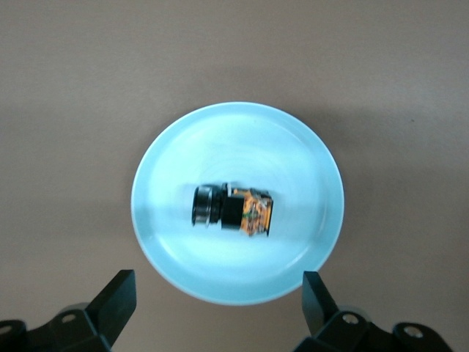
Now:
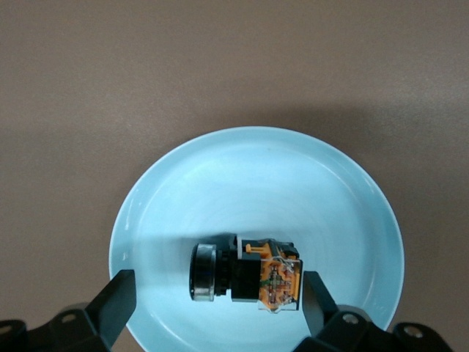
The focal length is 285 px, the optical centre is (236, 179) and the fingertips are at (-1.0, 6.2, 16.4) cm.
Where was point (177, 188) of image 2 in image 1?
[185, 146]
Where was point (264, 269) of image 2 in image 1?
[246, 205]
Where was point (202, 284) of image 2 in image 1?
[201, 214]
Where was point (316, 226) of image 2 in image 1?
[285, 180]
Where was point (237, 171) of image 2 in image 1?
[230, 136]
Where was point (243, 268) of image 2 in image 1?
[231, 203]
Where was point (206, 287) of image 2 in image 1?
[204, 216]
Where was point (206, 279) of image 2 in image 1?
[204, 211]
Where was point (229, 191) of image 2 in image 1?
[224, 150]
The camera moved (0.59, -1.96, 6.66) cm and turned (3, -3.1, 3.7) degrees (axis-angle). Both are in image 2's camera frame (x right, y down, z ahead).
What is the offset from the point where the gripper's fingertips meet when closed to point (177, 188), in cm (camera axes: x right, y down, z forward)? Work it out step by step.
In image 1: (185, 146)
Lens distortion: small
Without the rotation = (185, 146) rotated by (-3, 3.1, -3.7) degrees = (199, 164)
Disparity in y = 164 - 188 = -24 px
Pixels from centre = 164 - 179 = -15 px
Depth = (focal length × move down - pixels from centre × move ahead) / disparity = (285 × (-1.96) - (-15) × 6.66) / (-24) = (-558.6 - (-99.9)) / (-24) = -458.7 / (-24) = 19.1 cm
Right of the camera = (x - centre x) × depth / focal length = (177 - 236) × 19.1 / 285 = -4.0 cm
Down from the camera = (y - centre y) × depth / focal length = (188 - 179) × 19.1 / 285 = 0.6 cm
Offset = (right, down, depth) - fingertips = (-4.0, 0.6, 19.1) - (-1.0, 6.2, 16.4) = (-3.0, -5.6, 2.7) cm
Between the fingers? no
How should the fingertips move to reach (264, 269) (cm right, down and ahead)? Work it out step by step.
In image 1: (246, 205)
Lens distortion: small
Without the rotation = (246, 205) rotated by (-3, 3.1, -3.7) degrees = (264, 219)
Disparity in y = 219 - 269 = -50 px
Pixels from centre = 219 - 179 = 40 px
Depth = (focal length × move down - pixels from centre × move ahead) / disparity = (285 × (-1.96) - 40 × 6.66) / (-50) = (-558.6 - 266.4) / (-50) = -825 / (-50) = 16.5 cm
Right of the camera = (x - centre x) × depth / focal length = (264 - 236) × 16.5 / 285 = 1.6 cm
Down from the camera = (y - centre y) × depth / focal length = (269 - 179) × 16.5 / 285 = 5.2 cm
Offset = (right, down, depth) - fingertips = (1.6, 5.2, 16.5) - (-1.0, 6.2, 16.4) = (2.6, -1.0, 0.1) cm
Between the fingers? maybe
